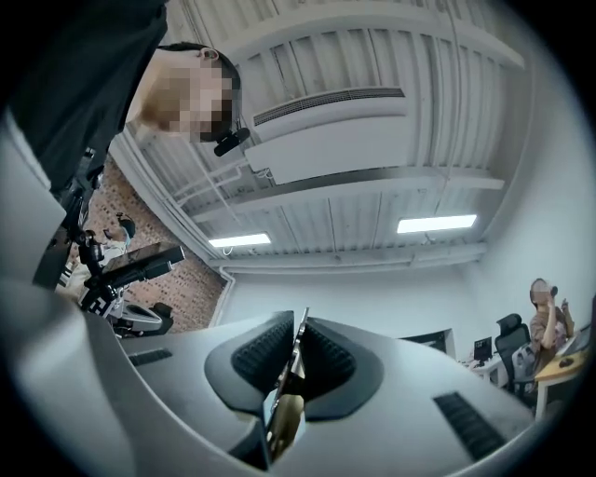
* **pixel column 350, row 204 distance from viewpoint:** 187 centimeters
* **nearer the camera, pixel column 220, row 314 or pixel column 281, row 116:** pixel column 281, row 116
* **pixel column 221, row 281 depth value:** 303 centimeters
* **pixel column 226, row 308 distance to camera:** 268 centimeters
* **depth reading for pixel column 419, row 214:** 176 centimeters
